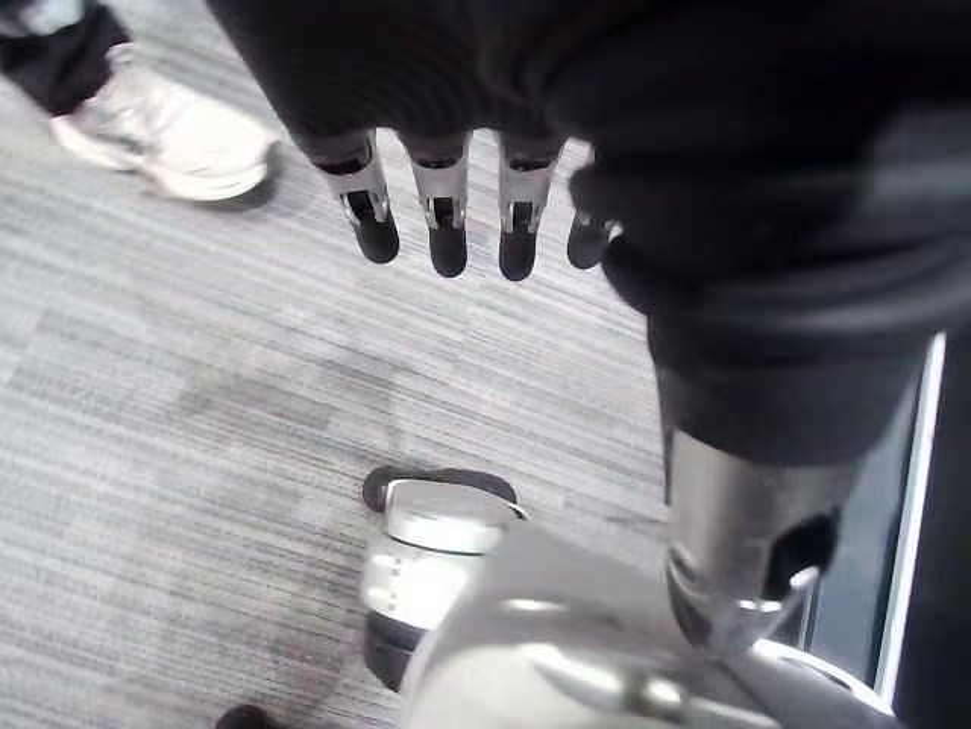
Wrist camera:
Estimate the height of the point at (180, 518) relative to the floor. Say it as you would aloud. Zero centimetres.
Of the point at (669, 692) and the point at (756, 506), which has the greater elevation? The point at (756, 506).
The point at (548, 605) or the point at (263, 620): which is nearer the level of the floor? The point at (263, 620).
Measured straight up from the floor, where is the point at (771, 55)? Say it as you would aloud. Fifty-eight centimetres.
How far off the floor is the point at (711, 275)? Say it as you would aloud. Fifty-six centimetres.
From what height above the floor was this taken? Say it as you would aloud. Sixty-one centimetres.
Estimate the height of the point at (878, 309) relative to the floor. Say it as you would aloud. Fifty-seven centimetres.
